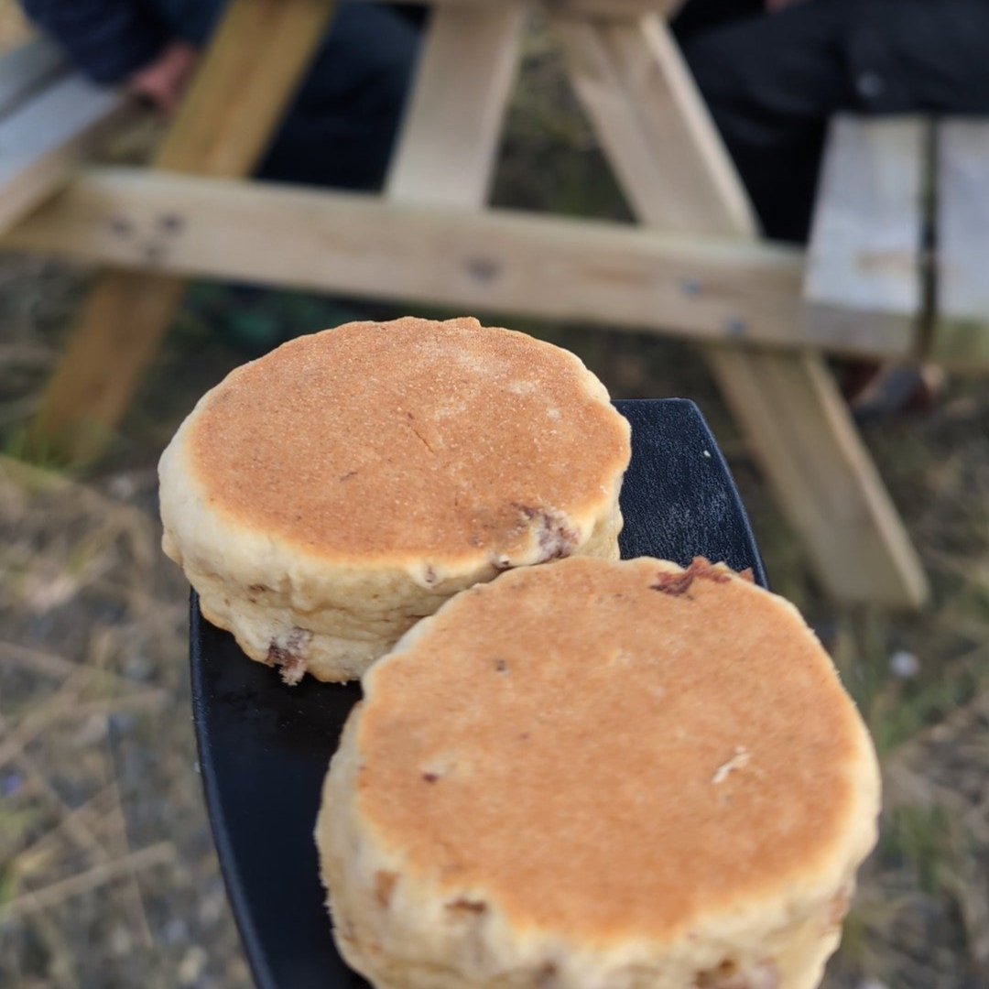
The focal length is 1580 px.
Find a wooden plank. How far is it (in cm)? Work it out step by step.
Location: (743, 373)
Edge pixels: (601, 25), (885, 603)
Span in the image = sqrt((885 - 601)^2 + (603 - 25)^2) = 644 px
Actual span ≈ 76.0 cm
Distance from the camera = focal length * actual span / span in the image = 1580 * 76.0 / 644 = 186.5 cm
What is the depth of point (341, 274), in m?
1.867
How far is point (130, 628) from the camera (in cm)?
196.4
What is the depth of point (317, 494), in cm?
99.3
